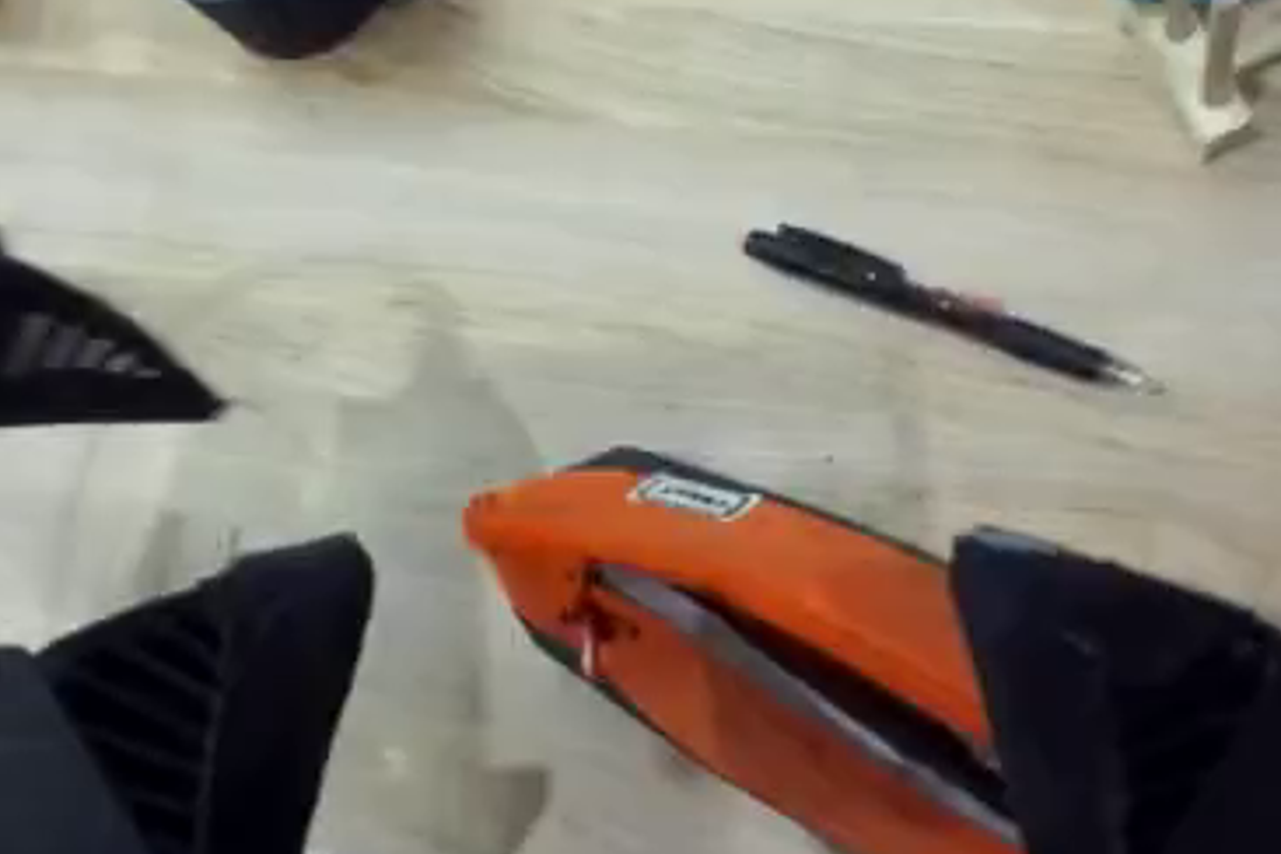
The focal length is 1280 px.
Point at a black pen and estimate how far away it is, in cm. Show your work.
Location: (796, 250)
Endpoints: (749, 233), (1159, 387)
Span in the image = sqrt((1159 - 749)^2 + (387 - 233)^2) = 438 px
Actual span: about 14.3 cm
Depth = focal length * actual span / span in the image = 1280 * 14.3 / 438 = 41.8 cm
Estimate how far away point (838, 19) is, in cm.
45.6
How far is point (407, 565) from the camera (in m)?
0.476
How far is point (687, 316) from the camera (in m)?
0.455
